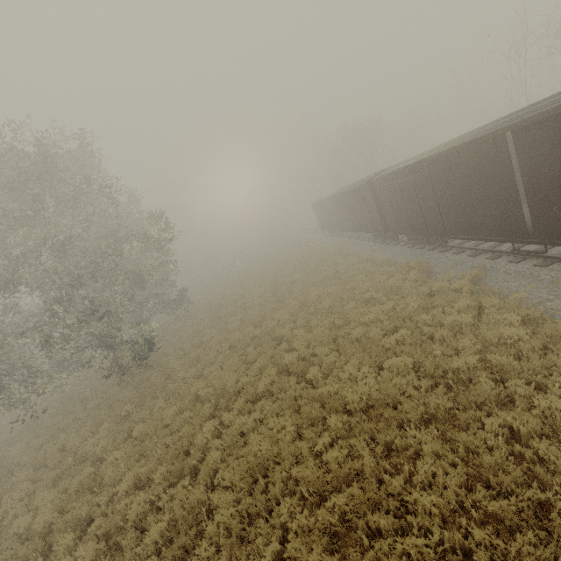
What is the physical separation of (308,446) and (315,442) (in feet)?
0.79

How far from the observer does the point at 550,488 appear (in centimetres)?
446

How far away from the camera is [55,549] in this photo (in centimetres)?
723

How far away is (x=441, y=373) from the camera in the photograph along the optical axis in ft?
23.8

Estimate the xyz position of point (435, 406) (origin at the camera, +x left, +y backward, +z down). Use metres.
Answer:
(-3.58, -6.48, 2.91)

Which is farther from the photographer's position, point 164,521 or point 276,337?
point 276,337

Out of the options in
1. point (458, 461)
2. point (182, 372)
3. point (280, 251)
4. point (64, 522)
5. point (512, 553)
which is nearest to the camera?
point (512, 553)

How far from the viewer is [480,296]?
9516 mm

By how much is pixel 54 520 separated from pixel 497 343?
44.6 ft

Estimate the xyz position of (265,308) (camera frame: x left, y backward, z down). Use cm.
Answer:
(110, -2006, 204)

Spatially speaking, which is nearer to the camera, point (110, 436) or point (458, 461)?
point (458, 461)

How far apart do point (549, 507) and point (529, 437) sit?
3.68ft

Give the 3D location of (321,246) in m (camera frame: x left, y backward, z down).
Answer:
(-4.91, -33.78, -4.06)

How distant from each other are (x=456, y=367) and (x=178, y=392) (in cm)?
1162

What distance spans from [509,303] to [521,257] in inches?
121

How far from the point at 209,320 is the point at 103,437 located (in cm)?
1168

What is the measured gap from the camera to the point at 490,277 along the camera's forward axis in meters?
10.6

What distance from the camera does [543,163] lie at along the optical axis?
297 inches

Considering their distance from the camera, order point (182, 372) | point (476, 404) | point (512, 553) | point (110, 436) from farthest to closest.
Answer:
point (182, 372) → point (110, 436) → point (476, 404) → point (512, 553)

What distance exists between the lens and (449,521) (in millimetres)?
4695

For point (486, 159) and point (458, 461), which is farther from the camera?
point (486, 159)

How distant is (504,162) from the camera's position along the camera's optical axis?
28.2ft
